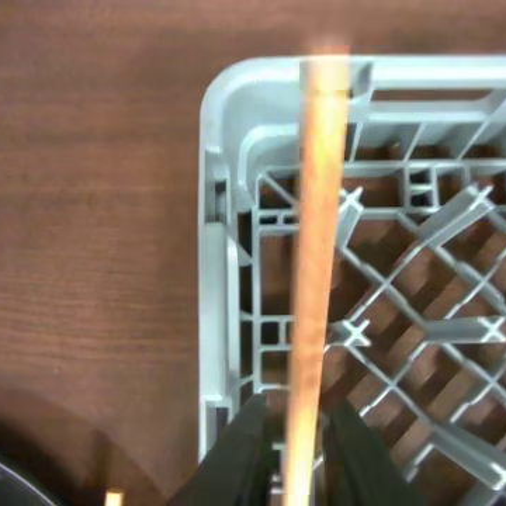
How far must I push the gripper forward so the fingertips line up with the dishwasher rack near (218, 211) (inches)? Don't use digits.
four inches
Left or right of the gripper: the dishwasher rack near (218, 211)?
left
